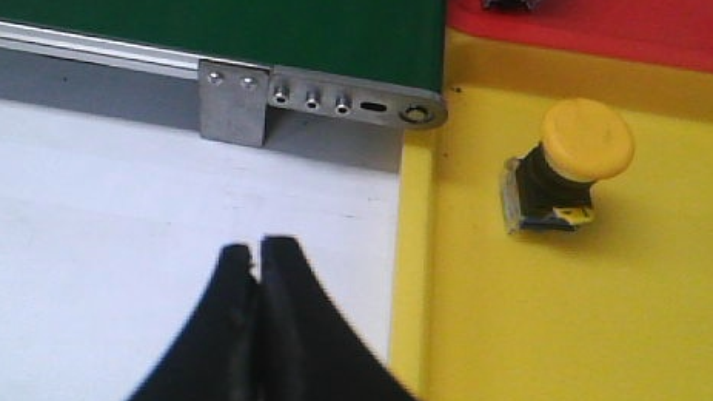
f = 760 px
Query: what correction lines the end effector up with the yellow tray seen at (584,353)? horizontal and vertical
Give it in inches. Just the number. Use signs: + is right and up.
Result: [5.7, -6.3]
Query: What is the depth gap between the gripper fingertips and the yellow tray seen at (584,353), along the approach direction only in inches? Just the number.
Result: 7.3
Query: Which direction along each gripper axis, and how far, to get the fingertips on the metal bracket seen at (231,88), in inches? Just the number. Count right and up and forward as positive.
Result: [-0.6, -2.0, 9.3]
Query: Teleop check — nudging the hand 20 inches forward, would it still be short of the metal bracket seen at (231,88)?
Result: No
